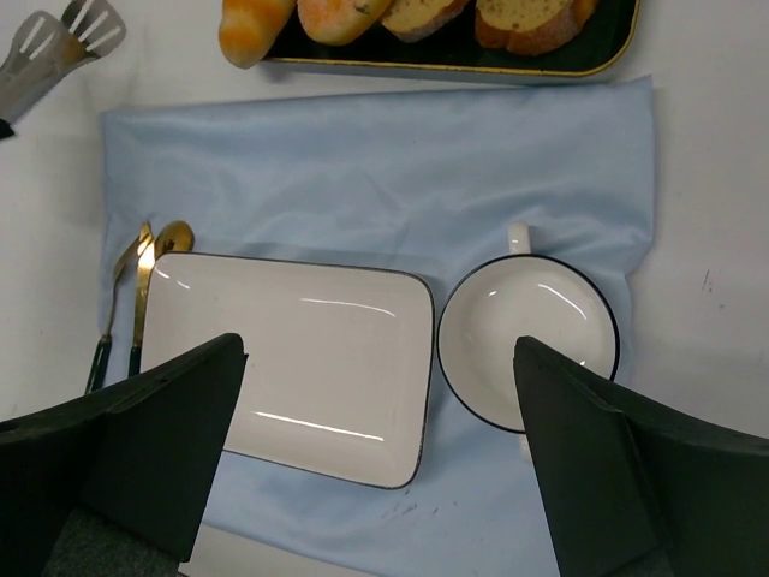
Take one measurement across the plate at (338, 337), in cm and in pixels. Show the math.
Actual span: about 15.2 cm
Edge pixels: (275, 462), (297, 263)
Span in pixels = sqrt((297 - 275)^2 + (462 - 263)^2) = 200 px
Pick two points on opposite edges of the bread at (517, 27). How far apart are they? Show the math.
Actual span: about 7.0 cm
Edge pixels: (476, 27), (582, 27)
Span in pixels = 582 - 476 = 106 px
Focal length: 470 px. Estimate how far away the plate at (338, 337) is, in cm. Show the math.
Distance from the camera = focal length * actual span / span in pixels = 470 * 15.2 / 200 = 35.7 cm
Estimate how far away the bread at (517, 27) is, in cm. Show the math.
Distance from the camera = focal length * actual span / span in pixels = 470 * 7.0 / 106 = 31.0 cm
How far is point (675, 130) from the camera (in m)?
0.302
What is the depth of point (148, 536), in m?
0.096
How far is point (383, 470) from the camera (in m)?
0.333
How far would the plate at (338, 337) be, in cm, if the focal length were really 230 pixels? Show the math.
Distance from the camera = focal length * actual span / span in pixels = 230 * 15.2 / 200 = 17.5 cm
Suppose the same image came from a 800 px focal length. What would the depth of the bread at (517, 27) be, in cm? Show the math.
Distance from the camera = focal length * actual span / span in pixels = 800 * 7.0 / 106 = 52.8 cm
